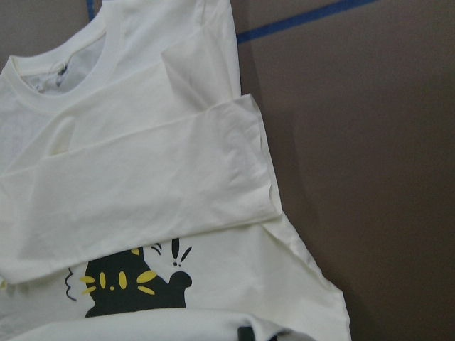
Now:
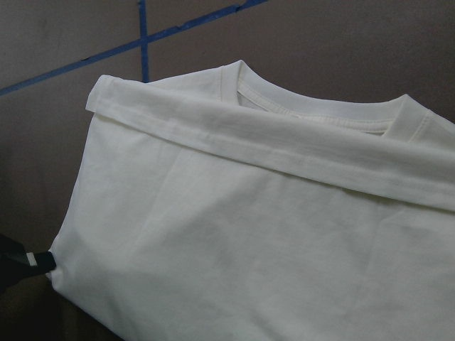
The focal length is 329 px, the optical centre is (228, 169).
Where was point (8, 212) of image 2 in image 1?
out of view
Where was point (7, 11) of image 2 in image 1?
out of view
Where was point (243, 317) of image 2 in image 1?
out of view
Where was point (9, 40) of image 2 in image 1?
out of view
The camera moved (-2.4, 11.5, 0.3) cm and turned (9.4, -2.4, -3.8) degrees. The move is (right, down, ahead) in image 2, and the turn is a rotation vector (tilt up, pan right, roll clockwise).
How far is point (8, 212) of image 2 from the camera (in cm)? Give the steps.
Same point in image 1: out of view, so can't triangulate
Estimated depth ≈ 45.0 cm
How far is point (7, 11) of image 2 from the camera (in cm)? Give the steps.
Same point in image 1: out of view, so can't triangulate
Estimated depth ≈ 52.7 cm
